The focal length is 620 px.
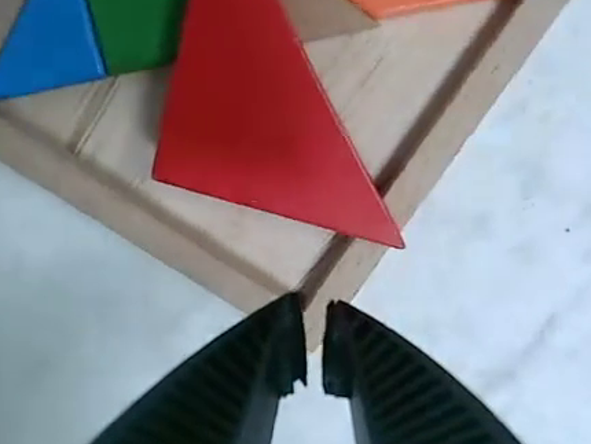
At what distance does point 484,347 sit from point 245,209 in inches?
3.21

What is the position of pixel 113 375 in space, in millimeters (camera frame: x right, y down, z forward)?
(-54, 46, 191)

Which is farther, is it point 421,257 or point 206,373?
point 421,257

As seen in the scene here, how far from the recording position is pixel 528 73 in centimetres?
16.3

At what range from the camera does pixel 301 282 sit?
0.588 feet

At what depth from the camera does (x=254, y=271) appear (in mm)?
179

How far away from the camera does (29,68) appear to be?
167 millimetres

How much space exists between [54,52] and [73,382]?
0.312 feet

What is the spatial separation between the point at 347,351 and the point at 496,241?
0.248 feet

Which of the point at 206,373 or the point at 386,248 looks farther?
the point at 386,248

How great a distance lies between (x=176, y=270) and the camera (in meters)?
0.181

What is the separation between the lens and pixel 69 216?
0.181 meters

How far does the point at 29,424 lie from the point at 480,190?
15.3cm

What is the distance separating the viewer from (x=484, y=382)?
183 mm

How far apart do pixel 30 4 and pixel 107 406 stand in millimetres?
114

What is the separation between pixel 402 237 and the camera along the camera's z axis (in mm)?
173

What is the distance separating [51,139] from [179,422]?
0.106 metres

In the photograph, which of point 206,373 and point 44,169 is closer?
point 206,373

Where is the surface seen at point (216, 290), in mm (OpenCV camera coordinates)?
(-23, 20, 180)

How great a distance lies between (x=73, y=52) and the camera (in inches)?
6.45

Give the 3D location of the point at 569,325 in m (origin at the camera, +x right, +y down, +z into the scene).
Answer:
(0.081, 0.031, 0.177)
